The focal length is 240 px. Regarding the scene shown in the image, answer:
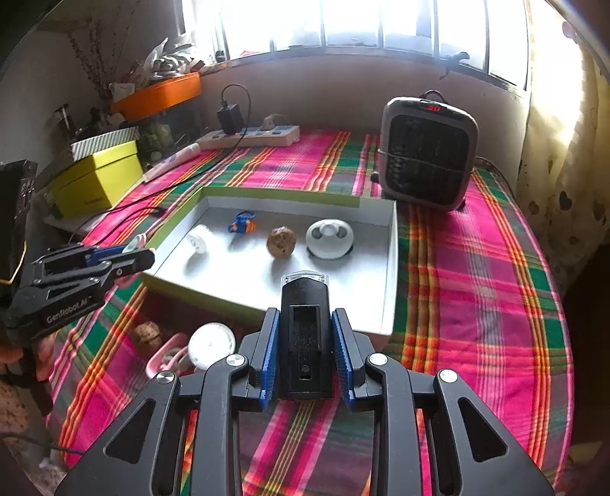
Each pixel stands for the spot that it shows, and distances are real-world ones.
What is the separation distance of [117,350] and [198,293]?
0.123m

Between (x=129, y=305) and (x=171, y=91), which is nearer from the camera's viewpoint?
(x=129, y=305)

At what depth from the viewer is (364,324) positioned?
174mm

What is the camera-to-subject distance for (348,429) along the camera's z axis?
122 mm

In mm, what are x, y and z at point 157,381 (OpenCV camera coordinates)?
(-50, 43, 61)

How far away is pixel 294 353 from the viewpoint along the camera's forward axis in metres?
0.099

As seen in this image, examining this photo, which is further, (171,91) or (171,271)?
(171,91)

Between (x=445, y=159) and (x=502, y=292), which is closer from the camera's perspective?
(x=502, y=292)

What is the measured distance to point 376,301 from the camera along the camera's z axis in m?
0.187

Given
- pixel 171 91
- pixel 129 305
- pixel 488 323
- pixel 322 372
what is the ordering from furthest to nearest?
pixel 171 91 → pixel 129 305 → pixel 488 323 → pixel 322 372

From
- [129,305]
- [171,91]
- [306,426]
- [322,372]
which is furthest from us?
[171,91]

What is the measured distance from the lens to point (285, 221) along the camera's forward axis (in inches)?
10.45

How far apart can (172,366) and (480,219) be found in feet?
1.252

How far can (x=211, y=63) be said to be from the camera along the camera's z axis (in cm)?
47.8

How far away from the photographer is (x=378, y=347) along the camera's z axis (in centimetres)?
14.5

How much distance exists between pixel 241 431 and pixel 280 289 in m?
0.124

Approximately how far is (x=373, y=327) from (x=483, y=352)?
10.3cm

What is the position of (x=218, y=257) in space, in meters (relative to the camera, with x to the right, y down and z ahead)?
(-0.089, 0.002, 0.237)

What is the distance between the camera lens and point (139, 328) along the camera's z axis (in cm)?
15.4

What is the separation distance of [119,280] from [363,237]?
0.231 meters

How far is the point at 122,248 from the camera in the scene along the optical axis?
160mm

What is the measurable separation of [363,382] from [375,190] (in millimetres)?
274

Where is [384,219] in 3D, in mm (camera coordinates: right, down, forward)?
(88, -39, 241)
